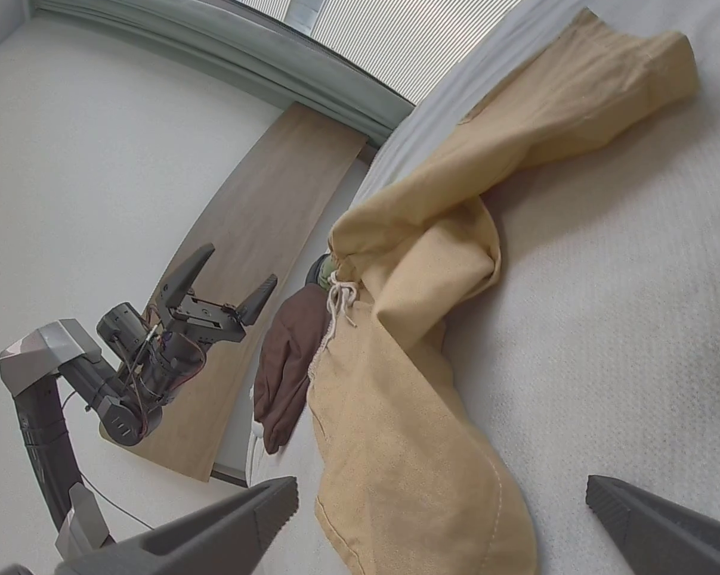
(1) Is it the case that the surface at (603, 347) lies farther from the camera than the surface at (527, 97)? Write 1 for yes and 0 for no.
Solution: 0
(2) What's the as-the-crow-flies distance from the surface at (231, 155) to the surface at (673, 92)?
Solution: About 1466 mm, straight-line.
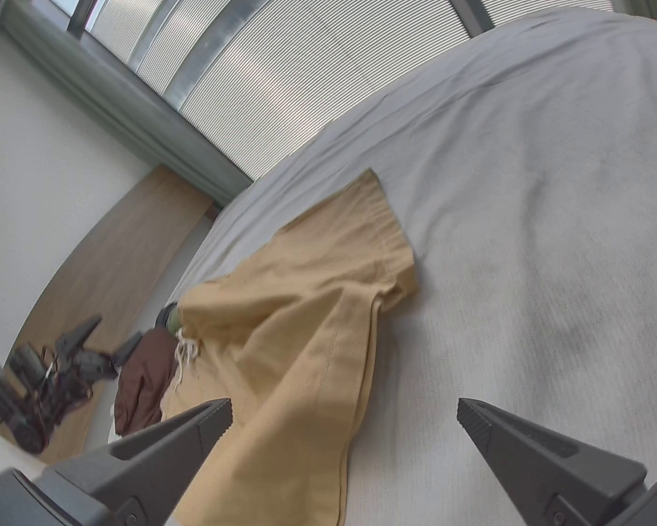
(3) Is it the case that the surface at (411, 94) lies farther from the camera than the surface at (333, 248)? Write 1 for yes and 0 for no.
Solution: 1
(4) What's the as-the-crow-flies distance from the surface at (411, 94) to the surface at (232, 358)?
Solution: About 669 mm, straight-line.
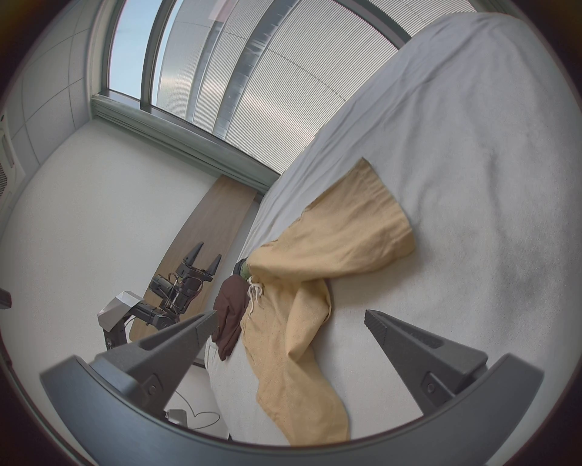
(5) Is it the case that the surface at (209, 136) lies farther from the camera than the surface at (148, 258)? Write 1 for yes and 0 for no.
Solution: 1
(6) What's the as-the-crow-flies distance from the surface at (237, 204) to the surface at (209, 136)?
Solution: About 709 mm, straight-line.
